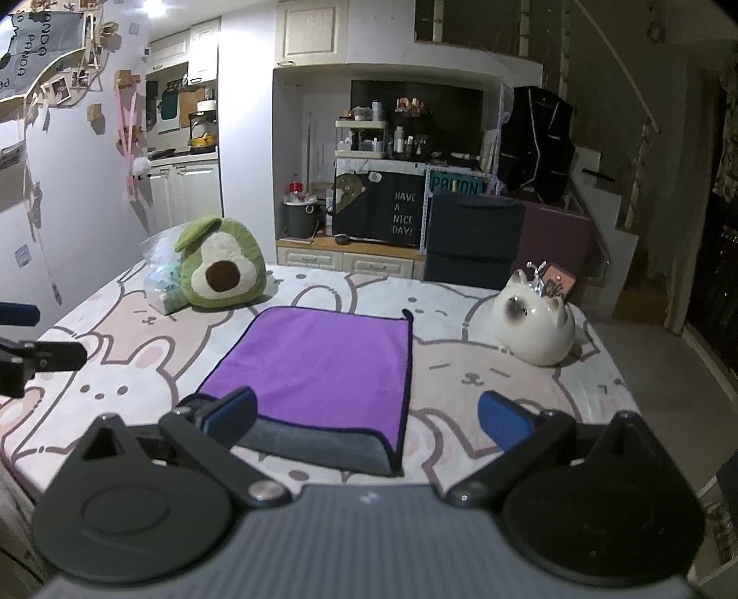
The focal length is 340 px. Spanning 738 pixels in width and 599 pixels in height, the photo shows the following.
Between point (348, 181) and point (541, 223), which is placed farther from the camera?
point (348, 181)

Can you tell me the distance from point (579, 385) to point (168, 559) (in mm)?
605

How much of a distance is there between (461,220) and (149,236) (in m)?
1.296

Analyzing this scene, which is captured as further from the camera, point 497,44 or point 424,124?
point 424,124

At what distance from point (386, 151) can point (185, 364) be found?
204.3 centimetres

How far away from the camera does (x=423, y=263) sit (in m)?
2.306

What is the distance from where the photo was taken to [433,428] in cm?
42.7

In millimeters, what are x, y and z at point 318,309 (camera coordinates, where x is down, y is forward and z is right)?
(-6, 662, -98)

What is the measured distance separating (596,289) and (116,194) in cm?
287.5

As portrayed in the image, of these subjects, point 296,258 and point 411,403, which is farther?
point 296,258

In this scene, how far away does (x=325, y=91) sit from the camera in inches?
86.42

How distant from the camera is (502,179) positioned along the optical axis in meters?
1.874

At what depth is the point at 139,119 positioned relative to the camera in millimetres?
956

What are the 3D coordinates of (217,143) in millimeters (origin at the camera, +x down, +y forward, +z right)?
(-1221, 2092, -1094)

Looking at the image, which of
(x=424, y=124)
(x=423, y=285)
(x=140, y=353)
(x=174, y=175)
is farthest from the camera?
(x=174, y=175)

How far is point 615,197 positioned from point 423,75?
60.11 inches

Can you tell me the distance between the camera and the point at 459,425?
0.431m

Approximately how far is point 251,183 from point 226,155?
0.967 feet

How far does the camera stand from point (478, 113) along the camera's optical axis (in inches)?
81.65

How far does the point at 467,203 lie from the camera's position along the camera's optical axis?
1.248 metres

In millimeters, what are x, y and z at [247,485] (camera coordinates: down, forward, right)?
(34, 58, -23)

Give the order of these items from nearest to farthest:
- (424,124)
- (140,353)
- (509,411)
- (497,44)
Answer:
(509,411) < (140,353) < (497,44) < (424,124)

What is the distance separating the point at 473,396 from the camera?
479 millimetres
